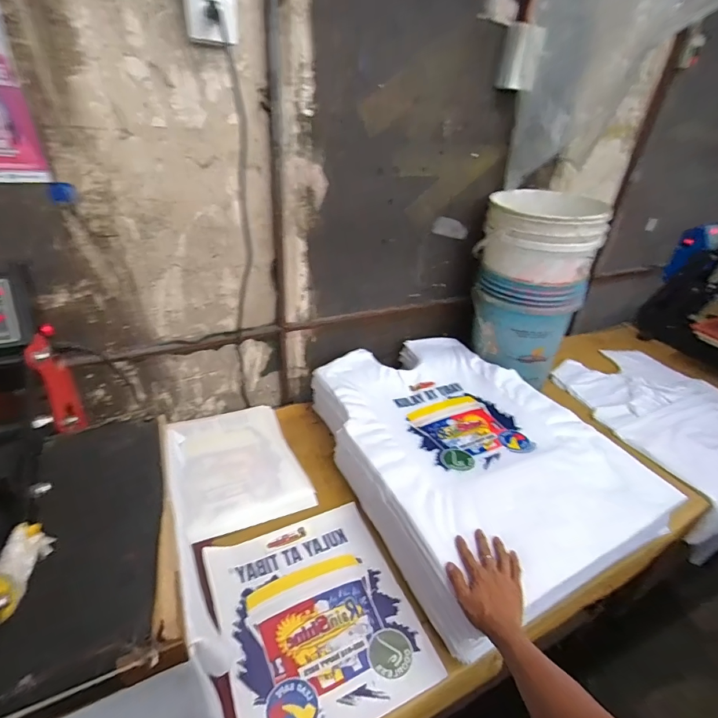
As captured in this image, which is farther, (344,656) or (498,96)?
(498,96)

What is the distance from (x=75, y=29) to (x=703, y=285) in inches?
73.27

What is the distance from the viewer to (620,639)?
139.8cm

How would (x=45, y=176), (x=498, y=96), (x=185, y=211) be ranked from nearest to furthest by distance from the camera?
(x=45, y=176) < (x=185, y=211) < (x=498, y=96)

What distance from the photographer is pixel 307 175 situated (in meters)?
0.936

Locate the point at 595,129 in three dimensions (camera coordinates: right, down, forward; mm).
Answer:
(667, -646, 1152)

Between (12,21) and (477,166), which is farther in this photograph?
(477,166)

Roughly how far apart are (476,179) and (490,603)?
1022 mm

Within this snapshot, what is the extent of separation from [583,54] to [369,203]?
65.1 centimetres

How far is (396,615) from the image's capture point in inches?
28.06

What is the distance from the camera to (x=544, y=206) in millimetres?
1191

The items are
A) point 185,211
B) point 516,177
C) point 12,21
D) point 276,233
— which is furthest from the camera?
point 516,177

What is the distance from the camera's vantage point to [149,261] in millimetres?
874

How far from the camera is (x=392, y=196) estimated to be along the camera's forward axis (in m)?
1.112

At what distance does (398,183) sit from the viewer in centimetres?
109.3

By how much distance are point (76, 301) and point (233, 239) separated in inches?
13.51

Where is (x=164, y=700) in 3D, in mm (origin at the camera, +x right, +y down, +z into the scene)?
(-261, 460, 545)

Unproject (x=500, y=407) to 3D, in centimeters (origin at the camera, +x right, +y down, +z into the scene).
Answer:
(36.9, 12.7, 105.6)

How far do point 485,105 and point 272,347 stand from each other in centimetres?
83.8

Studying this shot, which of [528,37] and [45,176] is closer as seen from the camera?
[45,176]

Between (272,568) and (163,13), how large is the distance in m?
0.986

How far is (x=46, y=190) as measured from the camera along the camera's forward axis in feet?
2.421

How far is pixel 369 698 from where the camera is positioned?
2.009 feet
